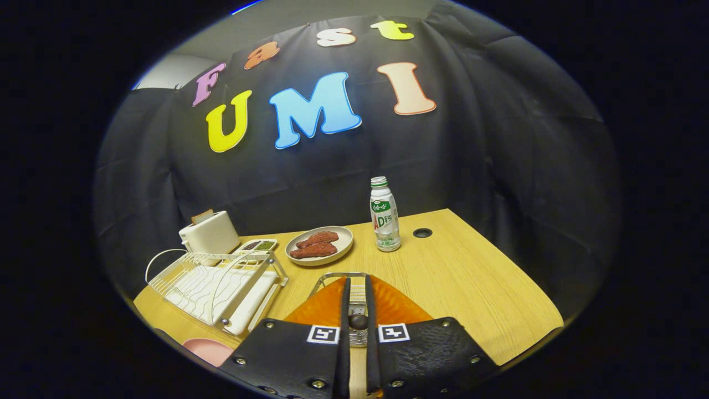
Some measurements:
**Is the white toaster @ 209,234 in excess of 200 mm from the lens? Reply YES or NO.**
YES.

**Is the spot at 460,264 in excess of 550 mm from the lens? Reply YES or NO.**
NO.

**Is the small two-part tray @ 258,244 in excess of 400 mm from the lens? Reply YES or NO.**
YES.

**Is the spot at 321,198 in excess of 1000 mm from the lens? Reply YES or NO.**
NO.

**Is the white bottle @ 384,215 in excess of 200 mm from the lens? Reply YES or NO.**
YES.

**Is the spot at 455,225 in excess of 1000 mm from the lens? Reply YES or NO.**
NO.

